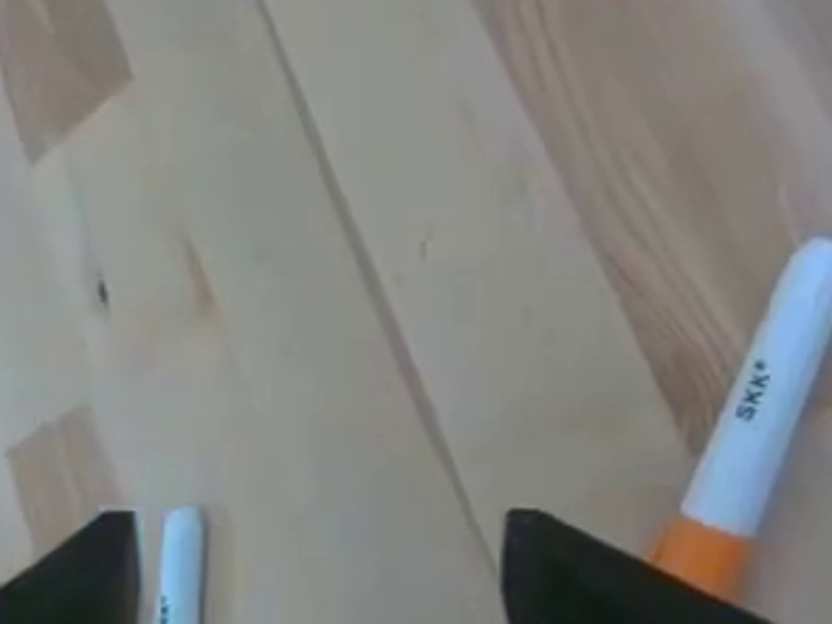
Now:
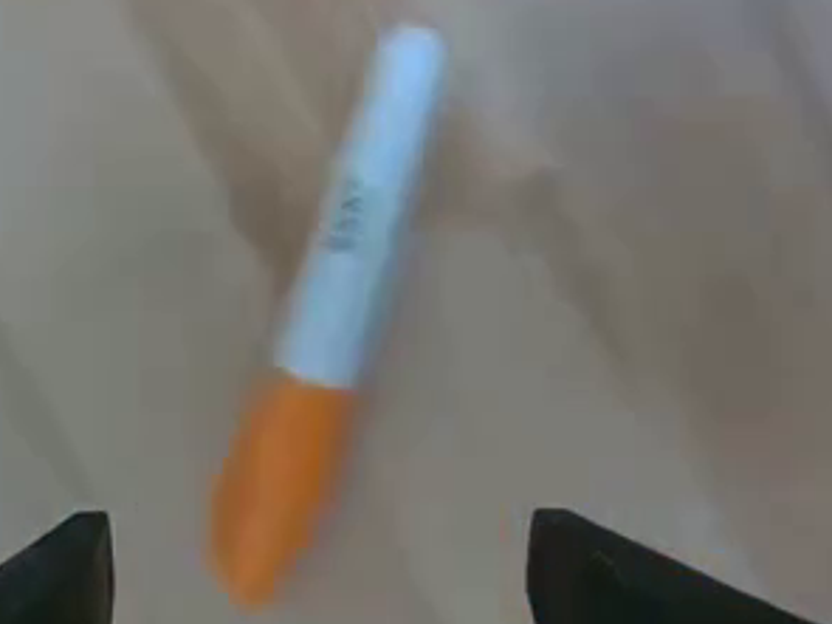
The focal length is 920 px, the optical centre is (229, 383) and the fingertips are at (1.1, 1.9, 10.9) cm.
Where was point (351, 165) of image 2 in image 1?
[760, 350]
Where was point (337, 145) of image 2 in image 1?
[749, 334]
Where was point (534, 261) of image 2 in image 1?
out of view
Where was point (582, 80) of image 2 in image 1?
out of view
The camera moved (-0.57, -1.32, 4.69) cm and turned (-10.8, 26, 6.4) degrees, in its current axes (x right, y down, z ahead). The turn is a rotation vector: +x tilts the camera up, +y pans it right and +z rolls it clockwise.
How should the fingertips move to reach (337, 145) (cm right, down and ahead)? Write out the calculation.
In image 1: (749, 334)
Lens distortion: too large to triangulate
Depth by eye: about 13.3 cm
Right of the camera = (x - centre x) * depth / focal length = (337 - 229) * 13.3 / 920 = 1.6 cm
Down from the camera = (y - centre y) * depth / focal length = (145 - 383) * 13.3 / 920 = -3.4 cm
From the fingertips = (right, down, depth) - fingertips = (1.6, -3.4, 13.3) - (1.1, 1.9, 10.9) = (0.5, -5.3, 2.4) cm
Between the fingers? no
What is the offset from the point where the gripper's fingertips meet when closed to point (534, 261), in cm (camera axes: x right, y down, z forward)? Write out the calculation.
In image 1: out of view, so can't triangulate
Depth by eye: about 13.1 cm
Right of the camera = (x - centre x) * depth / focal length = (534 - 229) * 13.1 / 920 = 4.3 cm
Down from the camera = (y - centre y) * depth / focal length = (261 - 383) * 13.1 / 920 = -1.7 cm
From the fingertips = (right, down, depth) - fingertips = (4.3, -1.7, 13.1) - (1.1, 1.9, 10.9) = (3.2, -3.6, 2.2) cm
Between the fingers? no
